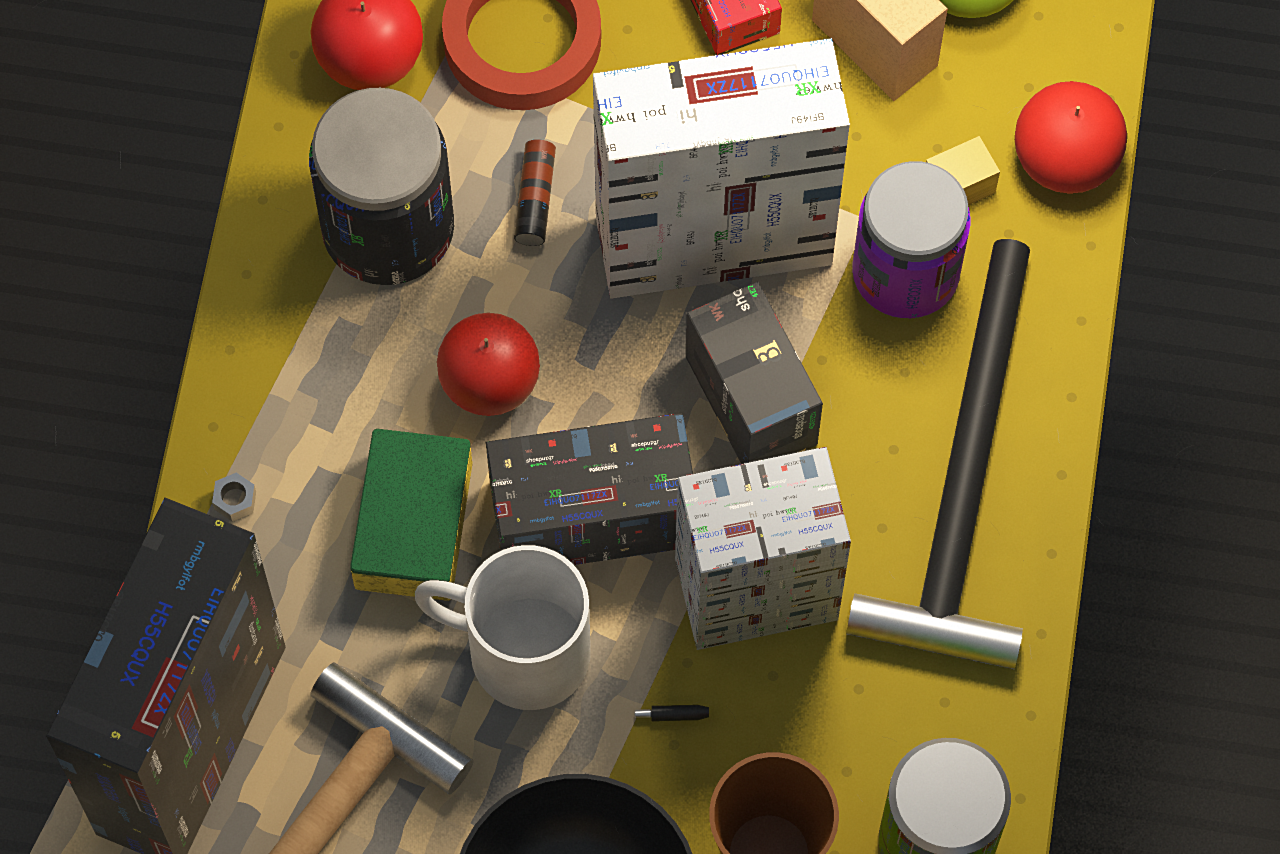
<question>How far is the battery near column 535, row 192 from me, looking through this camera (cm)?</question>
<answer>250 cm</answer>
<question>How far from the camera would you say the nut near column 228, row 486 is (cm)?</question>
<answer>243 cm</answer>
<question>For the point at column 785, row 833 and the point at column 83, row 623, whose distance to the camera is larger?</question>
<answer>the point at column 83, row 623</answer>
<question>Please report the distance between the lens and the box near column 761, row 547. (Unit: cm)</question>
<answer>227 cm</answer>
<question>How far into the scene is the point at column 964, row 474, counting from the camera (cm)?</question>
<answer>242 cm</answer>
